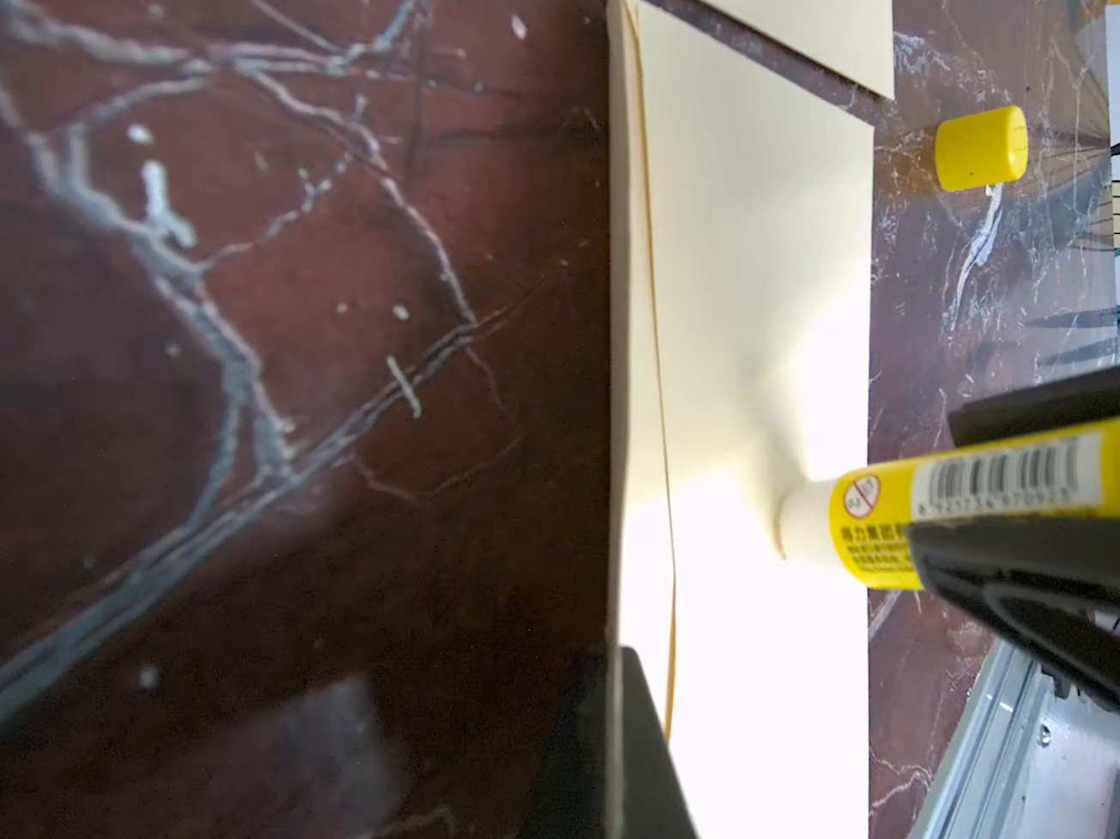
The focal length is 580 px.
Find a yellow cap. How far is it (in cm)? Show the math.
Location: (978, 143)
Endpoints: (974, 115), (989, 184)
Size in the image = √((989 − 974)² + (184 − 115)²) = 71 px
Physical size ≈ 2.5 cm
Distance from the camera = focal length × physical size / size in the image = 580 × 2.5 / 71 = 20.4 cm
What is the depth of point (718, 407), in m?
0.132
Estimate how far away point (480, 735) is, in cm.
9.3
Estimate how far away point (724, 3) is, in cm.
13.2
